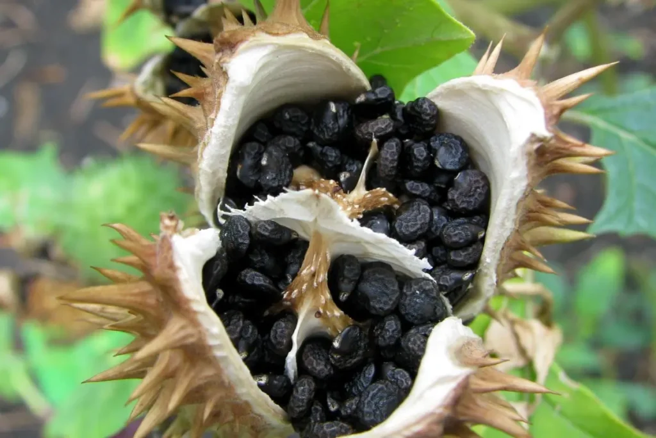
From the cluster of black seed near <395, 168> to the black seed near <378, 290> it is 0.008 metres.
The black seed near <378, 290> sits 0.057 metres from the camera.
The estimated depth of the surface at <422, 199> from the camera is 0.059 metres.
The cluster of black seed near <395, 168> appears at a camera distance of 0.059 metres.
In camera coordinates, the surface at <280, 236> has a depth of 0.057 metres.
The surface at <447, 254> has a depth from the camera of 0.058 metres.
